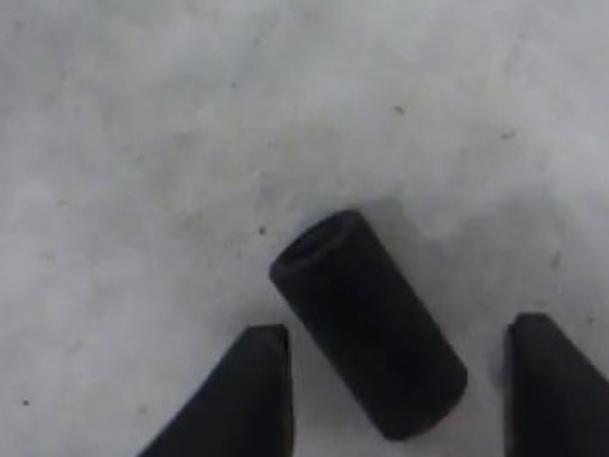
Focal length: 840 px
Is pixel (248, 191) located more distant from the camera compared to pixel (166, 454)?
yes
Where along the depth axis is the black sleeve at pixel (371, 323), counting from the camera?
13.4 cm
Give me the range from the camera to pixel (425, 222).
14.3 cm
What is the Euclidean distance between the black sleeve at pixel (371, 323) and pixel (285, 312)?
2.3 cm
